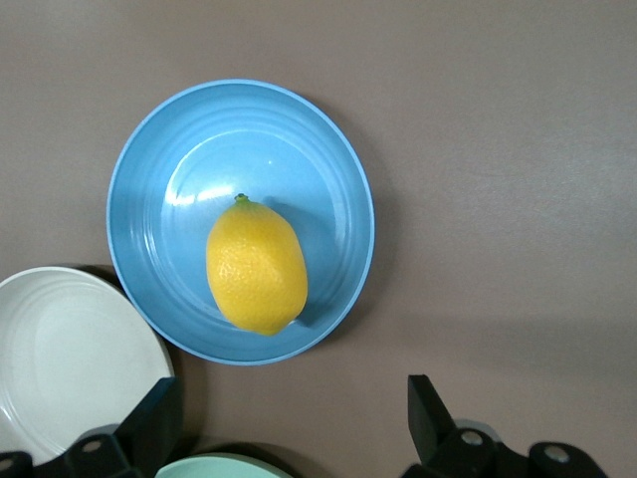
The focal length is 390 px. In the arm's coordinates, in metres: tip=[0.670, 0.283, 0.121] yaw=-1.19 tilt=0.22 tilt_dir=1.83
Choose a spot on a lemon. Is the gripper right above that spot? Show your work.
Lemon: pixel (255, 264)
Going straight down, the gripper lands at: (334, 318)
Error right in the picture ≈ -0.040 m
Error up in the picture ≈ 0.041 m
Picture right, in the arm's axes = (cos(yaw), sin(yaw)) = (cos(-1.19), sin(-1.19)) = (0.372, -0.928)
Picture up, in the arm's axes = (-sin(yaw), cos(yaw)) = (0.928, 0.372)
Move = error right · picture right + error up · picture up = -0.040 · (0.372, -0.928) + 0.041 · (0.928, 0.372) = (0.023, 0.052) m
New position = tip + move = (0.670, 0.283) + (0.023, 0.052) = (0.693, 0.335) m
Distance to move = √(0.023² + 0.052²) = 0.057 m
Lined up (within 0.02 m)? 0.057 ≥ 0.02, so no
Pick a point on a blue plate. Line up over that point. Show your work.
Blue plate: pixel (226, 138)
Going straight down, the gripper lands at: (334, 318)
Error right in the picture ≈ -0.082 m
Error up in the picture ≈ 0.123 m
Picture right, in the arm's axes = (cos(yaw), sin(yaw)) = (cos(-1.19), sin(-1.19)) = (0.372, -0.928)
Picture up, in the arm's axes = (-sin(yaw), cos(yaw)) = (0.928, 0.372)
Move = error right · picture right + error up · picture up = -0.082 · (0.372, -0.928) + 0.123 · (0.928, 0.372) = (0.084, 0.122) m
New position = tip + move = (0.670, 0.283) + (0.084, 0.122) = (0.754, 0.405) m
Distance to move = √(0.084² + 0.122²) = 0.148 m
Lined up already (within 0.02 m)? 0.148 ≥ 0.02, so no
